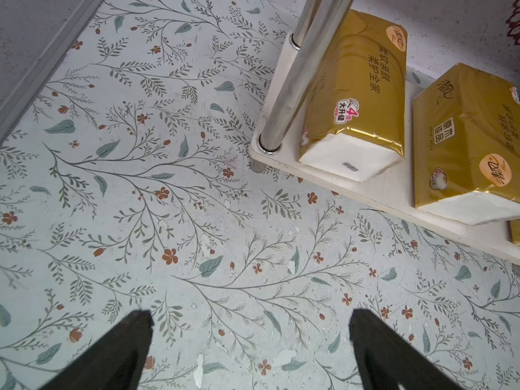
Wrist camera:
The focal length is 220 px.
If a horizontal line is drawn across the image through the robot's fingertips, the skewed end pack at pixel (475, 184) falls above it.
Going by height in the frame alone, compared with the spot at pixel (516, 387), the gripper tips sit higher.
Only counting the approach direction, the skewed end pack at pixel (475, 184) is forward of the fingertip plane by 131 mm.
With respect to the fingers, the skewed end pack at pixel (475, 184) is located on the right.
